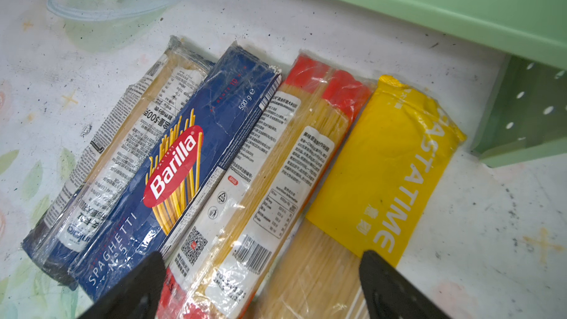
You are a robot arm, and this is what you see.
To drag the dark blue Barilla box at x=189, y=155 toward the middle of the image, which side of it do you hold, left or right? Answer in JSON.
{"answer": "right"}
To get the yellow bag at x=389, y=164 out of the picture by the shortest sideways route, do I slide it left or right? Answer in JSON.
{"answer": "right"}
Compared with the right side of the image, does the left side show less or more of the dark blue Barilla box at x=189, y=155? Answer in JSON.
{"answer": "more"}
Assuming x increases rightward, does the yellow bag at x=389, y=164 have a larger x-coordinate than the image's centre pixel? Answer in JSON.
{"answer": "yes"}
